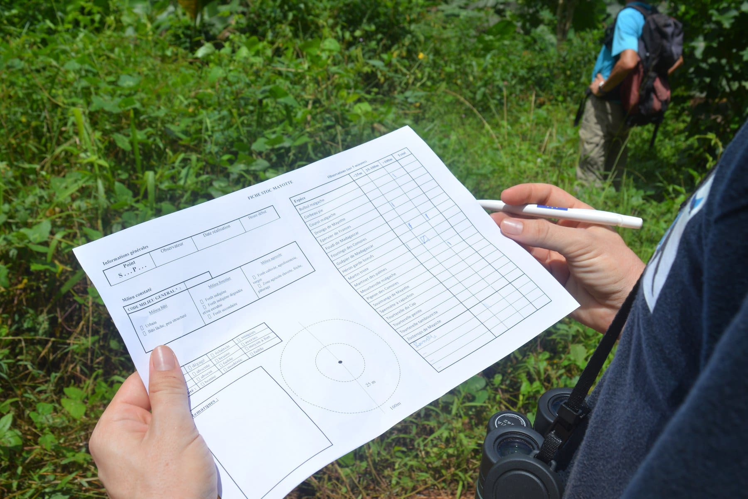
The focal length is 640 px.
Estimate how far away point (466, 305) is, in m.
1.06
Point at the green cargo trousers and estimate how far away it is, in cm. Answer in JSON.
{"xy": [602, 142], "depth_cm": 321.1}
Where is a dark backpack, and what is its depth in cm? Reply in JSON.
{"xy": [650, 68], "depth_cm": 289.8}
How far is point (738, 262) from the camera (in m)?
0.55
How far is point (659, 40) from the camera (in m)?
2.85
